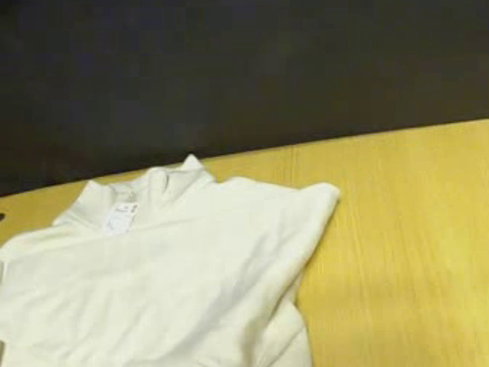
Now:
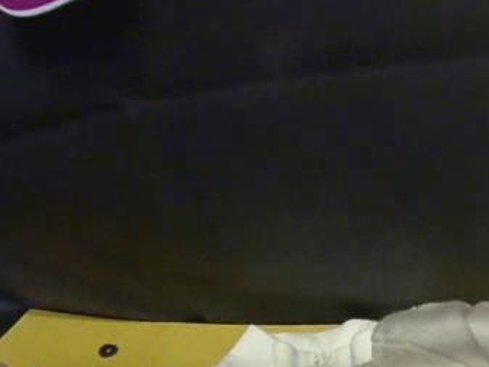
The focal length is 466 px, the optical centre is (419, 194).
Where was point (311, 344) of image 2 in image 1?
[125, 187]
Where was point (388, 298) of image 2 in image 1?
[175, 147]
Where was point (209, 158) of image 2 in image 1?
[58, 70]
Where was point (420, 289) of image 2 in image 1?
[192, 140]
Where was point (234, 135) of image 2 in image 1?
[70, 56]
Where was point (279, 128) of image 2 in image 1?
[91, 50]
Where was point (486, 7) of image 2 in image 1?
out of view
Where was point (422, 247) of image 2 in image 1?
[174, 110]
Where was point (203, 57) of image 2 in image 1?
[53, 20]
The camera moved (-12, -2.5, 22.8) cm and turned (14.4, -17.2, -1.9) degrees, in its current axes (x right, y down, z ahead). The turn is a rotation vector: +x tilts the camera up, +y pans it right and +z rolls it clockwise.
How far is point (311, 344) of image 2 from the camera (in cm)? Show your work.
Same point in image 1: (125, 187)
Lens distortion: too large to triangulate
Depth ≈ 36.7 cm
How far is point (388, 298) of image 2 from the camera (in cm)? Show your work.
Same point in image 1: (175, 147)
Lens distortion: too large to triangulate
Depth ≈ 34.4 cm
